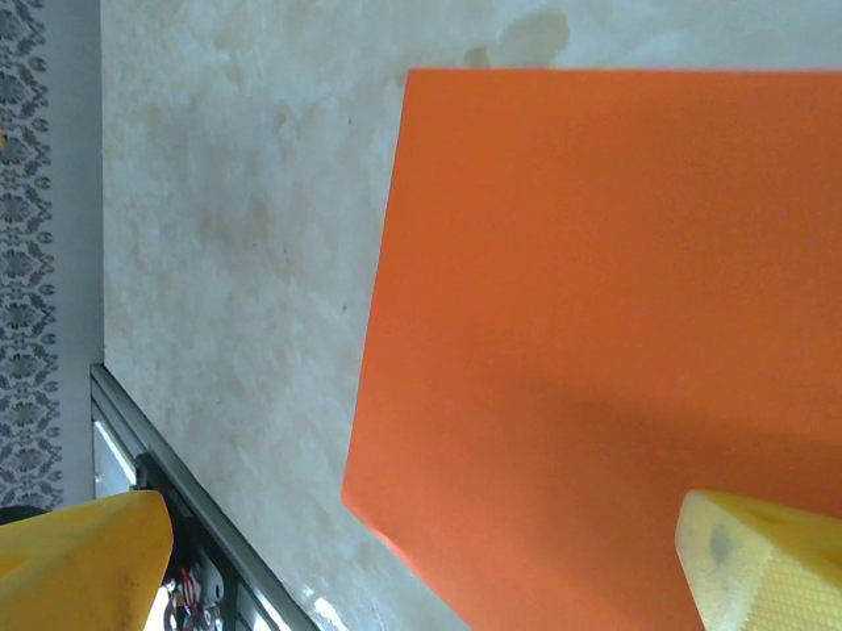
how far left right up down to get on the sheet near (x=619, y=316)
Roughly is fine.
right 2 in; up 0 in
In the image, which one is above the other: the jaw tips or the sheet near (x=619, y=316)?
the sheet near (x=619, y=316)
